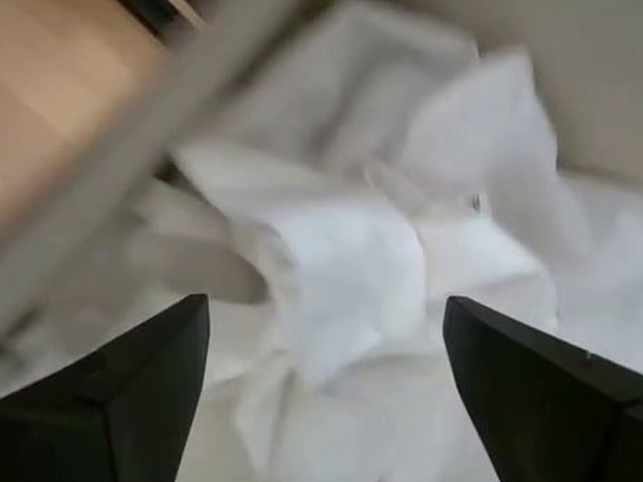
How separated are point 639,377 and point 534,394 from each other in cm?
1.5

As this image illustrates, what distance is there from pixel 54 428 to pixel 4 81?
13.01 inches

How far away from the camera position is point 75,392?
0.059 m

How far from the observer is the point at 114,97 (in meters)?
0.310

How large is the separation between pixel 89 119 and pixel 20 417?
313 millimetres

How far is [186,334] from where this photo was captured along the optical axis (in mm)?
85

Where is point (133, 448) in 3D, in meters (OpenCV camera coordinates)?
(-0.028, 0.031, 0.065)

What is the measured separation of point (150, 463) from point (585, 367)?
7.0cm

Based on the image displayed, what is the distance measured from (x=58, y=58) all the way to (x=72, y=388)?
31.9cm

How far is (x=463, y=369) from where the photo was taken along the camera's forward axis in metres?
0.101

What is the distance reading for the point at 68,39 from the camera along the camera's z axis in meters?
0.302

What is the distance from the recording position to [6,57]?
0.289 metres

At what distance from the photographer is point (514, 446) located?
8.3cm

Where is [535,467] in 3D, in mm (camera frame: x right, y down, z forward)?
(36, 38, 78)

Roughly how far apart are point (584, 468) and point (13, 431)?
2.91 inches

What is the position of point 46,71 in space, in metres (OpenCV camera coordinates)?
(-0.191, -0.118, 0.296)

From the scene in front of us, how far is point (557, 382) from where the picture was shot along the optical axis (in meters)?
0.071

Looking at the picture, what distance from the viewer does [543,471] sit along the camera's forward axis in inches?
3.00
